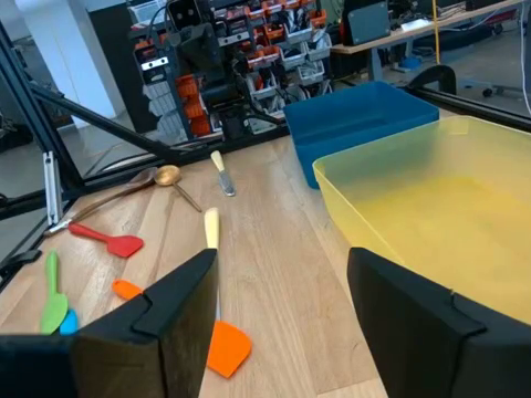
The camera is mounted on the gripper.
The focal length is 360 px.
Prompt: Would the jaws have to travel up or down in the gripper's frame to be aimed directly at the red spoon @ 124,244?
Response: down

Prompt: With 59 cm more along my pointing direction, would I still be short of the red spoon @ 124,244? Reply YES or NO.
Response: NO

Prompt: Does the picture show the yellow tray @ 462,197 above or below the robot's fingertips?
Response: above

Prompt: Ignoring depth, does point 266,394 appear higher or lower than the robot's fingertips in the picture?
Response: lower

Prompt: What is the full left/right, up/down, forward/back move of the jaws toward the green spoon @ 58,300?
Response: 22.9 cm to the left, 19.4 cm down, 24.4 cm forward

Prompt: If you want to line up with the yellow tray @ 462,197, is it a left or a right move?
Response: right

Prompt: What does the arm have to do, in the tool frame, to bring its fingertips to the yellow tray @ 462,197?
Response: 22.1 cm to the right, 7.5 cm down, 26.3 cm forward

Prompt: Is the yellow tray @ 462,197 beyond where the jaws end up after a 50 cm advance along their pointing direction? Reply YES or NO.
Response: NO

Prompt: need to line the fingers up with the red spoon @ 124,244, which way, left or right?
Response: left

